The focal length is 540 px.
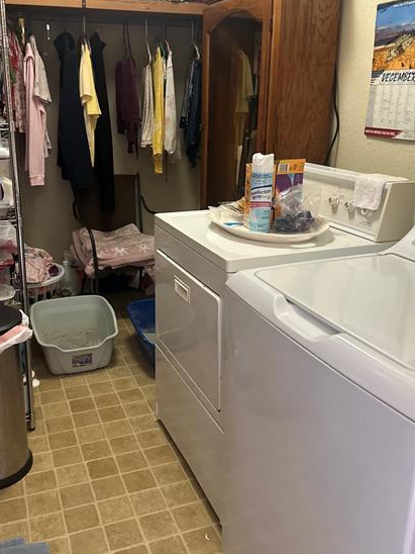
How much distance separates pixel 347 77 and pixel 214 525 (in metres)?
1.78

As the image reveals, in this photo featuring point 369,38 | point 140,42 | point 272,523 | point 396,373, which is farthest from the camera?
point 140,42

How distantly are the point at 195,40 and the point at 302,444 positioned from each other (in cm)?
288

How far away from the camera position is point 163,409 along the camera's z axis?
230 centimetres

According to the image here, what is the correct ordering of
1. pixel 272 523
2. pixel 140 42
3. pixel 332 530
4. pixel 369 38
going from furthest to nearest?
pixel 140 42
pixel 369 38
pixel 272 523
pixel 332 530

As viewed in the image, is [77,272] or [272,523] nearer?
[272,523]

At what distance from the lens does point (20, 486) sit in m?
2.00

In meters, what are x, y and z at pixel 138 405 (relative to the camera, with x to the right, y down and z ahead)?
(-0.32, 0.60, 2.52)

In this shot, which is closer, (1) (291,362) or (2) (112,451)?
(1) (291,362)

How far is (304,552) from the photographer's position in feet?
3.85

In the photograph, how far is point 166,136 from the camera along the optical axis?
10.5ft

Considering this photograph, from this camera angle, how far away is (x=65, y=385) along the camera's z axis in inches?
105

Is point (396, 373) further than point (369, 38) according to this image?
No

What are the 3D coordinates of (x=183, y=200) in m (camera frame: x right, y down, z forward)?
(-0.18, -0.55, 3.86)

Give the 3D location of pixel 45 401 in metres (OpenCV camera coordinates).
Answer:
(-0.76, 0.59, 2.53)

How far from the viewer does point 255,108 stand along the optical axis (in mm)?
2448

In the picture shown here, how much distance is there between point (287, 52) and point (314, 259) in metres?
0.98

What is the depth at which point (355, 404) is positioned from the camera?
3.13 feet

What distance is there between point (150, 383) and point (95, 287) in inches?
32.9

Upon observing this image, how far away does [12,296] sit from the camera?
216 cm

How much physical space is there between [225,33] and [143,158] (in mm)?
1228

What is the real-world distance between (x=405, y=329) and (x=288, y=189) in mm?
870

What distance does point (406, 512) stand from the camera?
87 centimetres
